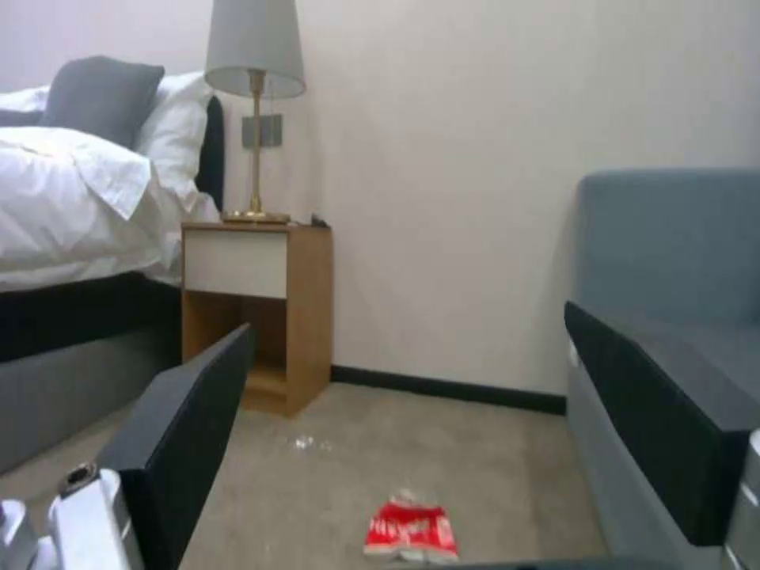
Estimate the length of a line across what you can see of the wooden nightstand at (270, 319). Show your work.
Real size ≈ 49.4 cm
Edge pixels: (182, 319), (332, 319)
Apparent size = 332 - 182 = 150 px
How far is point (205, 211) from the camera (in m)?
1.463
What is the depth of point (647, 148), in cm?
115.1
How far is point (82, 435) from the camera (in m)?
1.022
